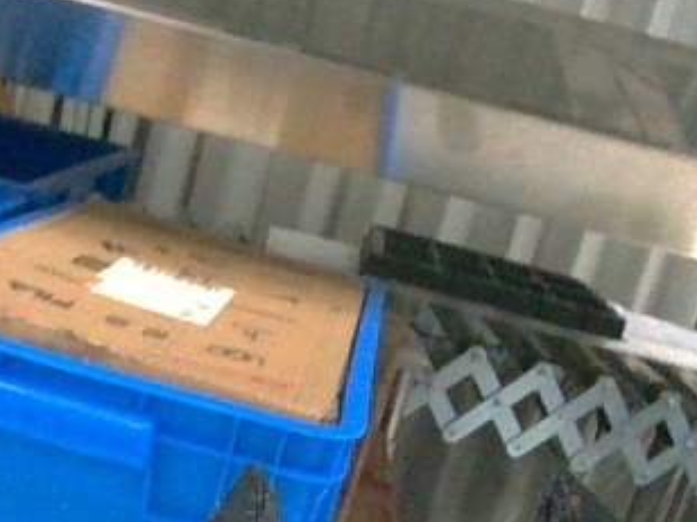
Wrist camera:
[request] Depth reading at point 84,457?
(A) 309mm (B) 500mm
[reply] (B) 500mm
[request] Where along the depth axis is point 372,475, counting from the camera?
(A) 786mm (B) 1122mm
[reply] (B) 1122mm
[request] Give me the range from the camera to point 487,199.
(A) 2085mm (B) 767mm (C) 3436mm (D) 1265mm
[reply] (B) 767mm
